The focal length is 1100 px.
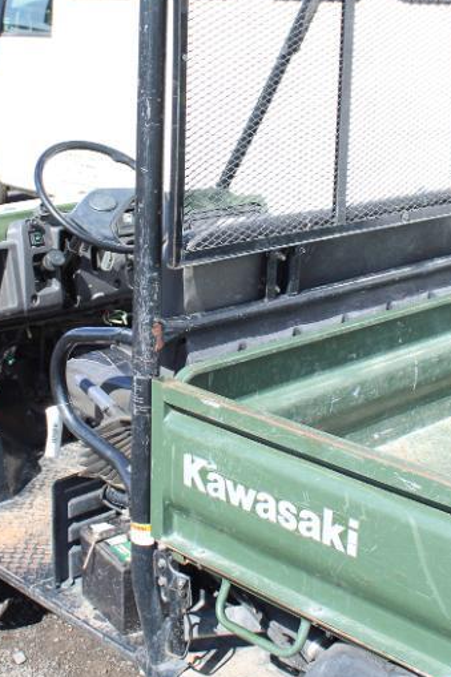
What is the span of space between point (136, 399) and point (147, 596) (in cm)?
48

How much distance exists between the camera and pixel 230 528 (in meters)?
2.36

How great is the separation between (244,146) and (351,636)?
1.15m

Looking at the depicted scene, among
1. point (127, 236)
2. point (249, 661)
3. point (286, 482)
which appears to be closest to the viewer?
point (286, 482)

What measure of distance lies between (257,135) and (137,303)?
0.56 m

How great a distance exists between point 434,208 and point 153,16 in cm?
119

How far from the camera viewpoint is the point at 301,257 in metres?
2.84

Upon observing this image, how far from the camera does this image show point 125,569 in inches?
107

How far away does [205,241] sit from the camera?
8.20 feet

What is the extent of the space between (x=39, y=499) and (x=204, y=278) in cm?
128

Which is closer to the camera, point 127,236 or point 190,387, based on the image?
point 190,387

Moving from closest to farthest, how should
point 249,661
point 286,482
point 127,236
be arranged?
point 286,482, point 249,661, point 127,236

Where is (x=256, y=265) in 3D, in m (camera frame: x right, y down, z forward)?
(0.08, -0.18, 2.71)

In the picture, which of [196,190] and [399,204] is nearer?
[196,190]

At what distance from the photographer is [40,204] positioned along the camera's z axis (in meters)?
3.43

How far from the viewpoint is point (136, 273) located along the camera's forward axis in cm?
242

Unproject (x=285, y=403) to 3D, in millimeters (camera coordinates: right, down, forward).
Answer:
(148, 159, 2746)

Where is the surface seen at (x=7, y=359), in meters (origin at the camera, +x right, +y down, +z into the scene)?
(-0.71, 0.07, 3.62)

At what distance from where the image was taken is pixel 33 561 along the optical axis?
318 cm

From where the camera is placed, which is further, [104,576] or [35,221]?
[35,221]

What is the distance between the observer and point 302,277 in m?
2.90

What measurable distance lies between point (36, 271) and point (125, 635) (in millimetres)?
1188

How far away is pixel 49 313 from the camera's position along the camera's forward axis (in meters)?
3.52
